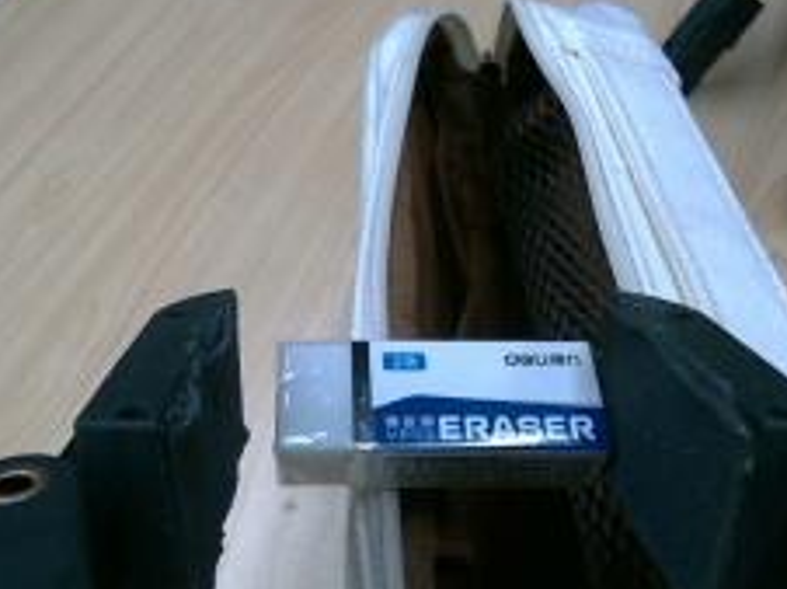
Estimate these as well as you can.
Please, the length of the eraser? Roughly 44 mm.
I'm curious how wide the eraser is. About 20 mm.
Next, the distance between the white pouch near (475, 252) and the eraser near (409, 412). About 93 mm, straight-line.
